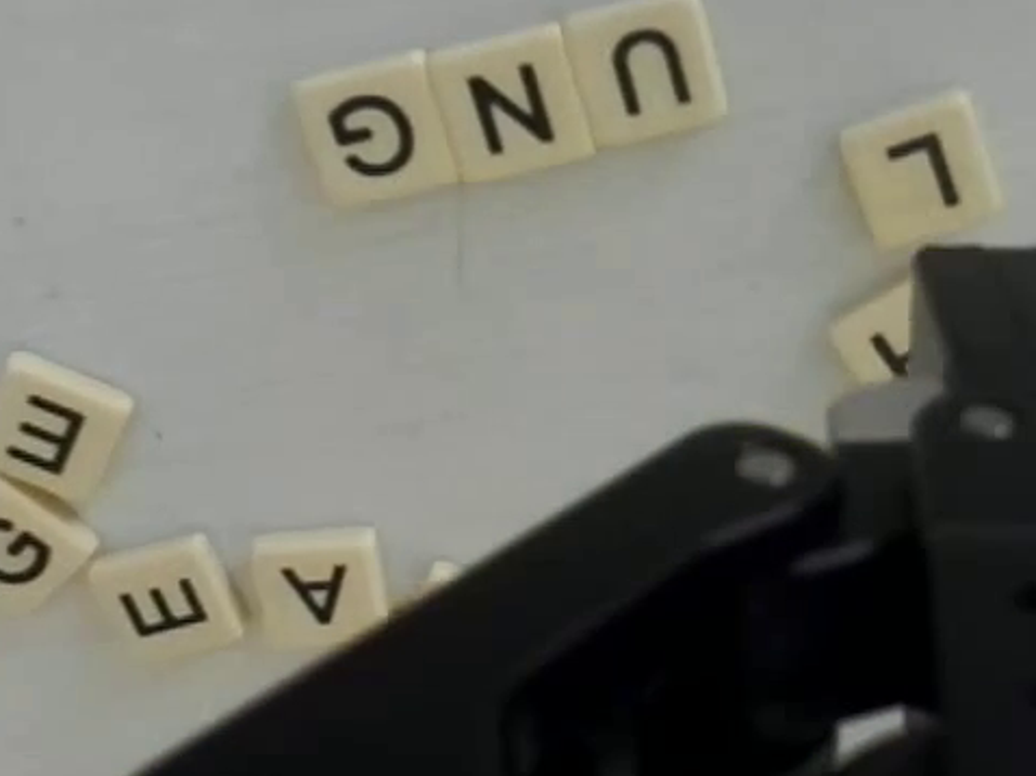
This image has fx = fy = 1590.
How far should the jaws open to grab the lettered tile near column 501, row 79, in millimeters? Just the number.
18
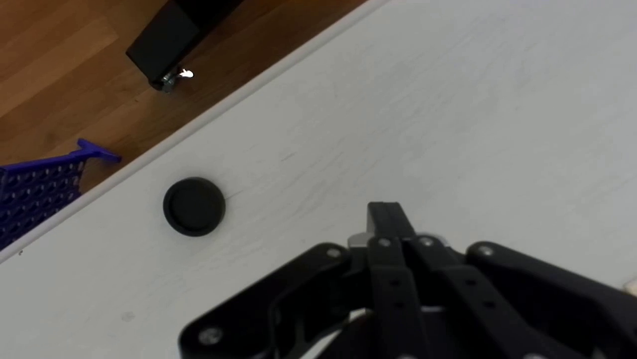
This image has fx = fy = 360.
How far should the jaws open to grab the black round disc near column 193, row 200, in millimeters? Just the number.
32
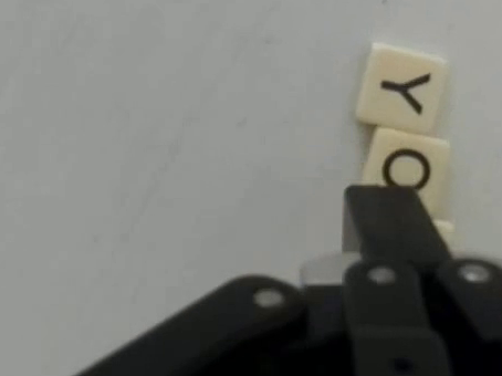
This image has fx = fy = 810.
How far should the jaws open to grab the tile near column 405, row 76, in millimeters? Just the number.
19
